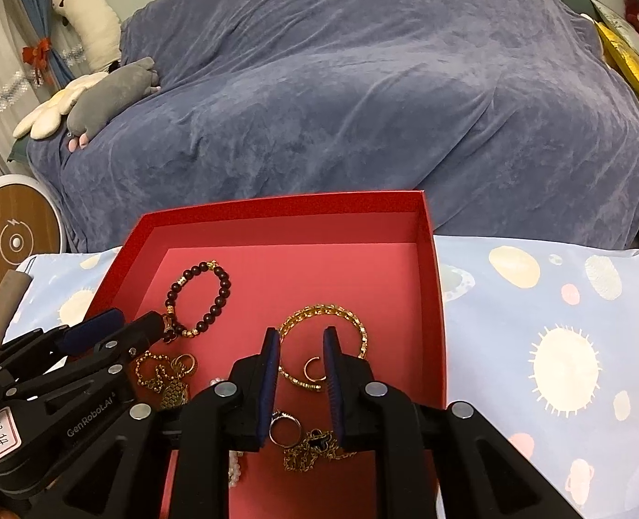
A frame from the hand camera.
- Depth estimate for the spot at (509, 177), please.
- About 50.4 centimetres
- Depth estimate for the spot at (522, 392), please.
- About 12.5 centimetres
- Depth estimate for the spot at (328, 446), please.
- About 13.1 centimetres
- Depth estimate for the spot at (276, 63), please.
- About 64.9 centimetres
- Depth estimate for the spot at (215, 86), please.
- About 67.4 centimetres
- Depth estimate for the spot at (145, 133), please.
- About 61.2 centimetres
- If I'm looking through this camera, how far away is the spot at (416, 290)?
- About 18.2 centimetres
